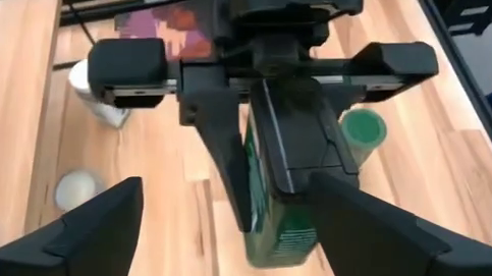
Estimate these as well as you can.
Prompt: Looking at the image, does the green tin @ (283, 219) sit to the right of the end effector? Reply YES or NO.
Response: YES.

